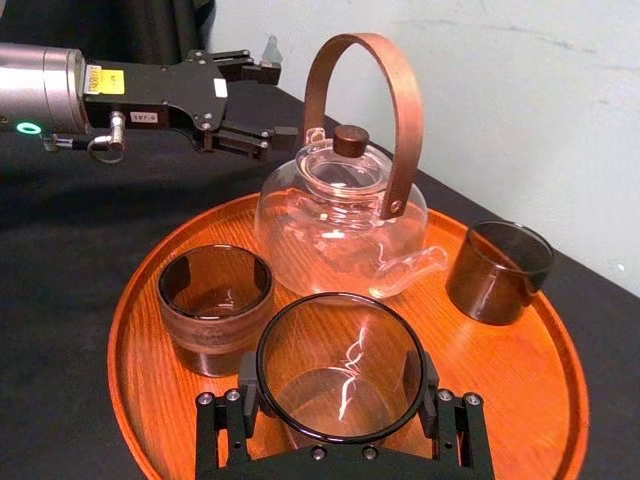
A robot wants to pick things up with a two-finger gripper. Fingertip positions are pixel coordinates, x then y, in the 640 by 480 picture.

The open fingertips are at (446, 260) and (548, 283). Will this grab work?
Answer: Yes

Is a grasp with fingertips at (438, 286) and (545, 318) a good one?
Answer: No

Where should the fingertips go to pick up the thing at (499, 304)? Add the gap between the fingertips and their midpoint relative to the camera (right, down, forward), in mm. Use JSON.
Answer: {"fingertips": [[446, 250], [554, 295]], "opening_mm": 87, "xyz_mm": [141, 21, 317]}

